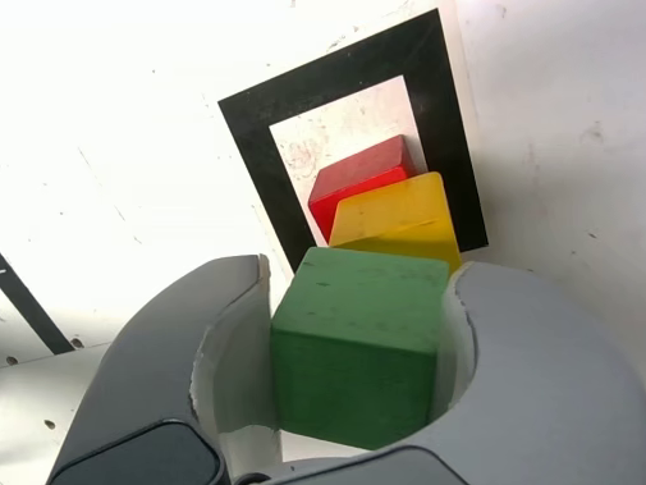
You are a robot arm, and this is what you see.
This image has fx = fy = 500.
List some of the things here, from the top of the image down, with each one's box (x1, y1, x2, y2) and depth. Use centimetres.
red cube: [308, 136, 416, 242], 19.7 cm
yellow cube: [329, 173, 462, 273], 16.3 cm

